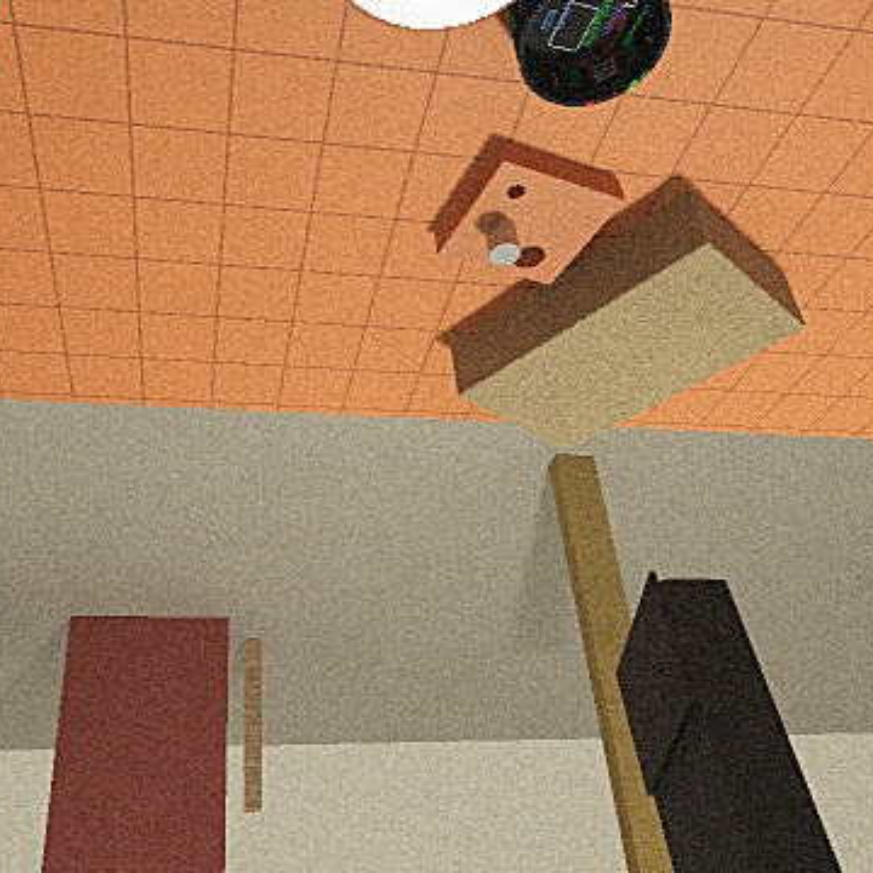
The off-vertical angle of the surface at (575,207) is 90 degrees.
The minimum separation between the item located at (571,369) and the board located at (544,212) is 1.0 centimeters.
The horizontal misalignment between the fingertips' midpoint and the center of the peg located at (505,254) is 22.2 centimeters.
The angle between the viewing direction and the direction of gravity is 59 degrees.
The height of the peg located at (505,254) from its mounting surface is 1.6 centimeters.
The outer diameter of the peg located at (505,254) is 1.4 centimeters.
